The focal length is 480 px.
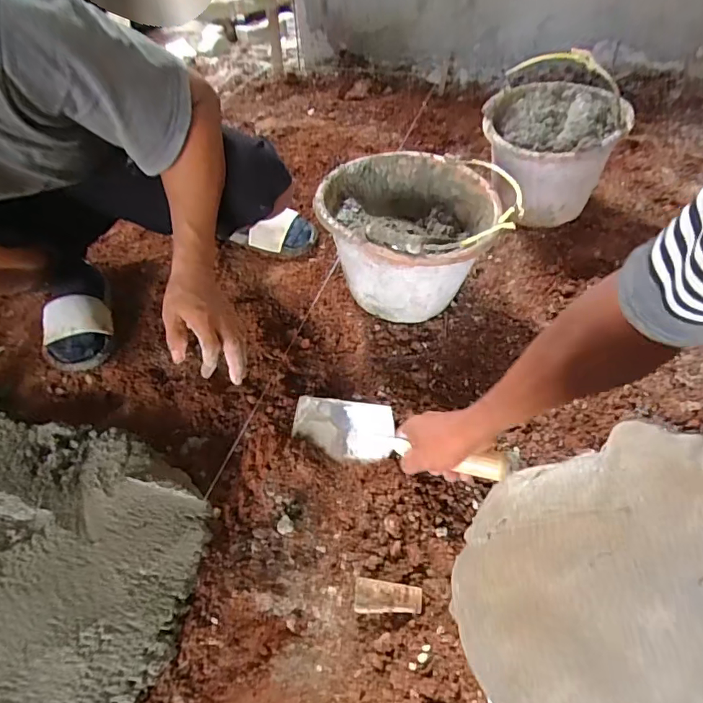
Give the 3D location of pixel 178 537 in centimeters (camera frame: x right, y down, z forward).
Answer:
(-21.0, 22.6, 58.0)

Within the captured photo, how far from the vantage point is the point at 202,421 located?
719 millimetres

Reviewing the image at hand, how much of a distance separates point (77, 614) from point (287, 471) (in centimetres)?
27.4

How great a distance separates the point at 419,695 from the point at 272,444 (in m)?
0.339

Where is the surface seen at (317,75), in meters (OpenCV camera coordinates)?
(-0.110, -0.882, 1.531)

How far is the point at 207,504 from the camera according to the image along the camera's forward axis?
0.611m

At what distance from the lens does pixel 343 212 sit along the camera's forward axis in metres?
0.763

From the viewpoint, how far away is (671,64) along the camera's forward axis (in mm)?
1337

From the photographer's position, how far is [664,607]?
19.7 cm

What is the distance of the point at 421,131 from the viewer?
1.285 metres

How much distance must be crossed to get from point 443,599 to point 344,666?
12.8 centimetres

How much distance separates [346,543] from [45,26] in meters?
0.601

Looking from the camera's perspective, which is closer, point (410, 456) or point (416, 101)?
point (410, 456)

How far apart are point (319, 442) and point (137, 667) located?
0.316m

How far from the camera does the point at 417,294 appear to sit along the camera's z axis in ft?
2.417

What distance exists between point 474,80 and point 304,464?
1.332 meters

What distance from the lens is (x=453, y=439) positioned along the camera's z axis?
0.546 meters

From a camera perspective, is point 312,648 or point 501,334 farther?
point 501,334

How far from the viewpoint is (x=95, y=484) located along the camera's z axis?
24.65 inches

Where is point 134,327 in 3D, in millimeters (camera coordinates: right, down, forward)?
(-382, -42, 841)

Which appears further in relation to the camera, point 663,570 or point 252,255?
point 252,255

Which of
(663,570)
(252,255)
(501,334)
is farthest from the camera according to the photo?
(252,255)

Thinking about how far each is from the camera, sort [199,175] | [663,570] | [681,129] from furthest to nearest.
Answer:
[681,129], [199,175], [663,570]
